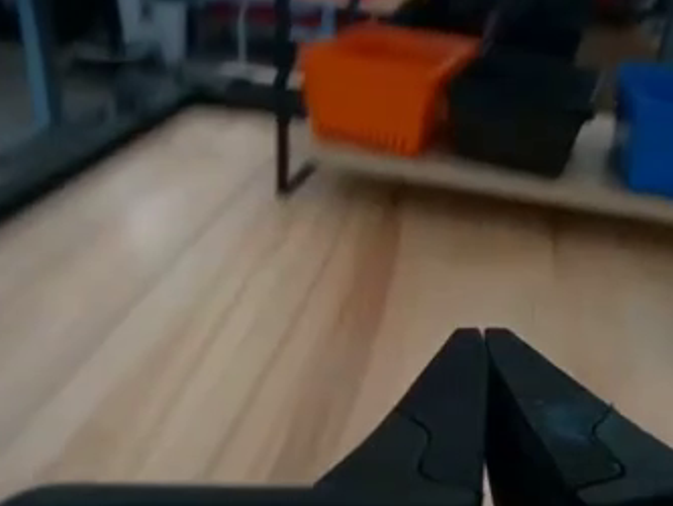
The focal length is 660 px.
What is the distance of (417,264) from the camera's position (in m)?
0.468

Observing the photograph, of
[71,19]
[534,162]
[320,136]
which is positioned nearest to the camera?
[534,162]

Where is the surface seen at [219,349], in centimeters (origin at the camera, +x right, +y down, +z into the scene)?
(-6.3, 5.3, 37.5)

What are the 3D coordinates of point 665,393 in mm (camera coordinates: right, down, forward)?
(186, 80, 348)

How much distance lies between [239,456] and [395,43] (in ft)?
1.404

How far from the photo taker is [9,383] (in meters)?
0.347

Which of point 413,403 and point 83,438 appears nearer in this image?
point 413,403

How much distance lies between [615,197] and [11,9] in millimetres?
4349

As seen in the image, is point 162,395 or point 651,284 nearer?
point 162,395

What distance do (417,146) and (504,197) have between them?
112 mm

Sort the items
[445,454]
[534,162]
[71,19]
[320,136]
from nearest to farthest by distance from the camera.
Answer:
1. [445,454]
2. [534,162]
3. [320,136]
4. [71,19]

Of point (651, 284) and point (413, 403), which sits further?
point (651, 284)

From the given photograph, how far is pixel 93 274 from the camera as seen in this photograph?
439 mm

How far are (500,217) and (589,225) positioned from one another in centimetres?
7.7

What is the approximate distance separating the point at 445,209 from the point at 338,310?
7.19 inches

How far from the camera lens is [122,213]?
1.697ft

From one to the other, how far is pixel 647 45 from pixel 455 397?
8.492ft

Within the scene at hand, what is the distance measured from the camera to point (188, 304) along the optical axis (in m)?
0.414

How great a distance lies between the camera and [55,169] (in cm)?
54.9

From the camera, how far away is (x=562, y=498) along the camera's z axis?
0.060 metres

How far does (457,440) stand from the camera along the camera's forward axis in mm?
67

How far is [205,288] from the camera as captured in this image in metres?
0.428

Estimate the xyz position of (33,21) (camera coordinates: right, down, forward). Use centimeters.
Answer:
(-118.1, -91.6, 276.1)
